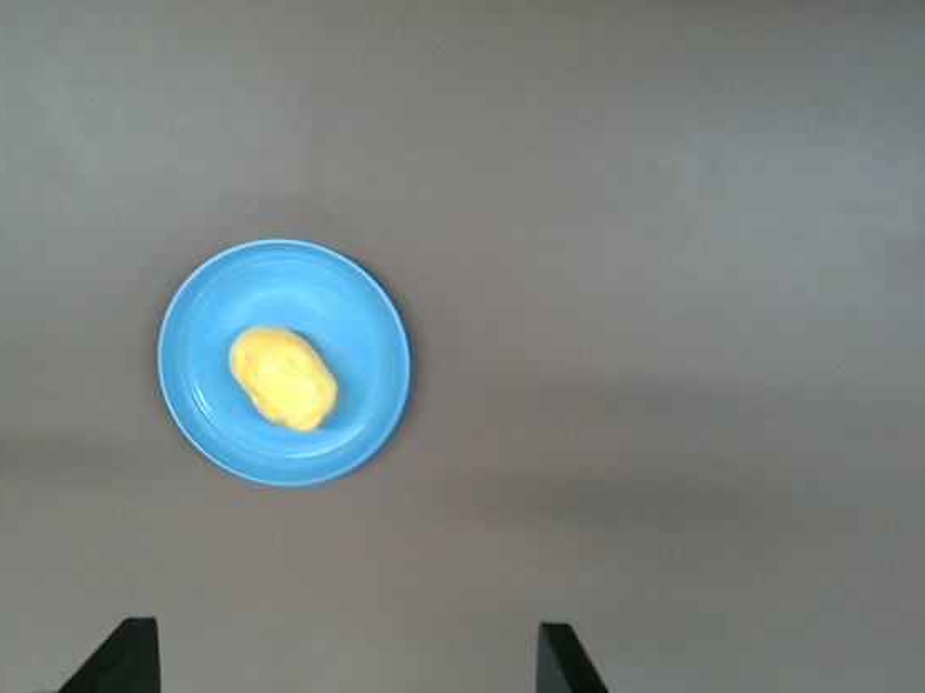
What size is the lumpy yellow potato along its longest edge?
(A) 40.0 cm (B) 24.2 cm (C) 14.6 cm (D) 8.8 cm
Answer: D
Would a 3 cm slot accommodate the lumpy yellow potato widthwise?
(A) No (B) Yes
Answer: A
